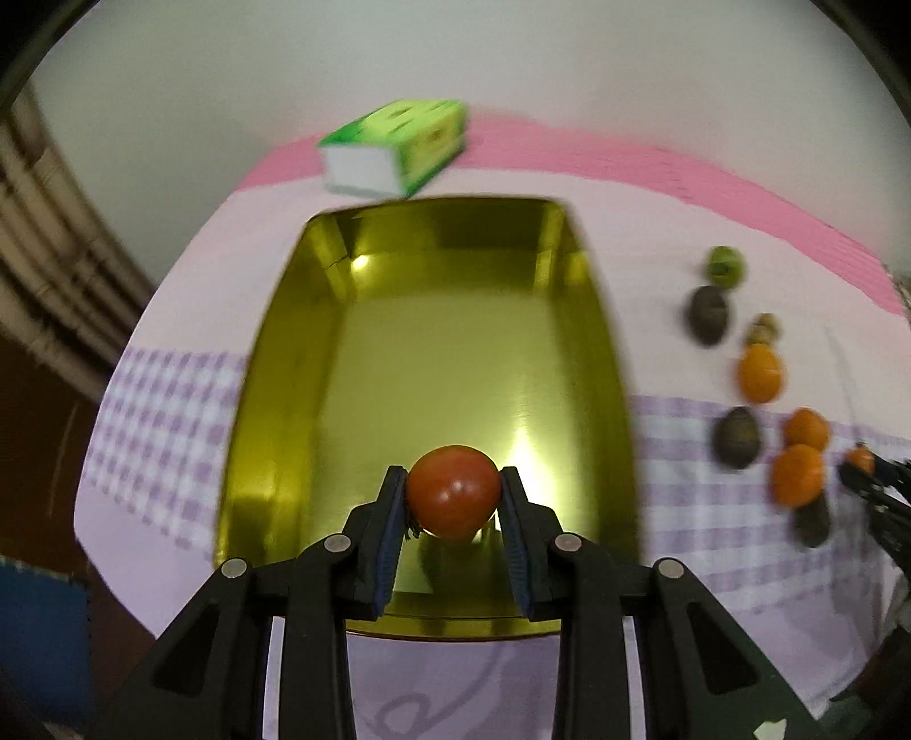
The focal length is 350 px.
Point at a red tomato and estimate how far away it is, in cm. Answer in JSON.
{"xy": [453, 490], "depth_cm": 10.1}
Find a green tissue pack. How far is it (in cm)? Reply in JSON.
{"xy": [396, 146], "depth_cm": 24.0}
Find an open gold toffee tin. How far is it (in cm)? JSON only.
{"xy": [433, 353], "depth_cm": 20.4}
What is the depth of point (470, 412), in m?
0.187
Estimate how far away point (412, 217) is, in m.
0.217
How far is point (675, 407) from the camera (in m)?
0.179
